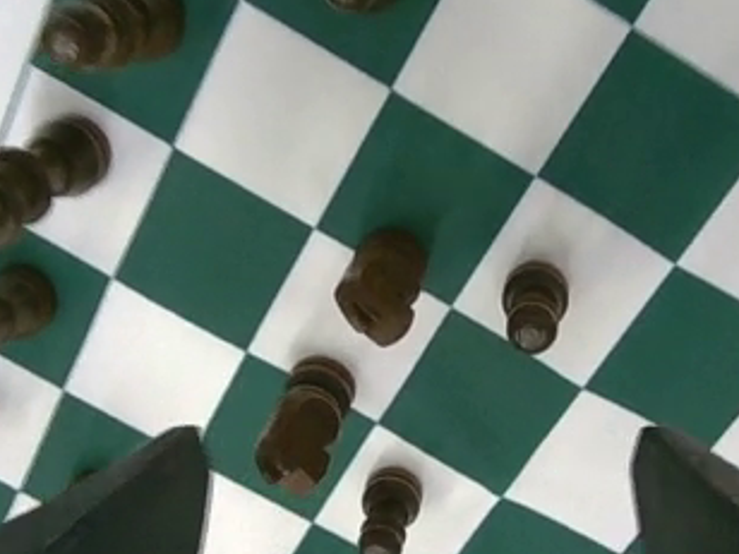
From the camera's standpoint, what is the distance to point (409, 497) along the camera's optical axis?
23.6cm

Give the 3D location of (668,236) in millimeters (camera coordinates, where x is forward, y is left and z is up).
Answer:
(209, -67, 9)

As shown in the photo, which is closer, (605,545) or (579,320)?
(579,320)

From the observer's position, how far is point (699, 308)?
0.699 feet

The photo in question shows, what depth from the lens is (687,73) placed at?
0.196m

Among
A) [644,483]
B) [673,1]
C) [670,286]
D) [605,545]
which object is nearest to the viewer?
[644,483]

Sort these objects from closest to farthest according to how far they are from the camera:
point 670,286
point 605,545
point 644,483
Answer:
point 644,483
point 670,286
point 605,545

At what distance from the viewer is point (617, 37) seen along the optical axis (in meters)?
0.196

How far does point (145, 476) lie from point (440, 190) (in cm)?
11.1

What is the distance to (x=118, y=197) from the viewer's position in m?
0.227

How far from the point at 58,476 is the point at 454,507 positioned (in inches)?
4.27

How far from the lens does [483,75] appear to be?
0.666ft

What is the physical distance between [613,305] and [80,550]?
0.484 feet

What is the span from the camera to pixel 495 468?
236 mm

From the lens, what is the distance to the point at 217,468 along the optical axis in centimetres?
25.0

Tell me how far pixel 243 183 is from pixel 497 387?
0.255ft

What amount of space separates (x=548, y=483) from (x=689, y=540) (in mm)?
118

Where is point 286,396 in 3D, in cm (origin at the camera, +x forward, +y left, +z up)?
(21.9, 1.9, -2.8)

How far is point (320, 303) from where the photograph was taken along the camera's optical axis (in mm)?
228

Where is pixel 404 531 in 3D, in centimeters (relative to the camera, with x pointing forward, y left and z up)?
(22.6, -0.9, -6.2)

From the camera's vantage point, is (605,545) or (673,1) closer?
(673,1)

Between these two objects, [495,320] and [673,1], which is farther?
[495,320]

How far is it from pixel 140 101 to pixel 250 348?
64 mm
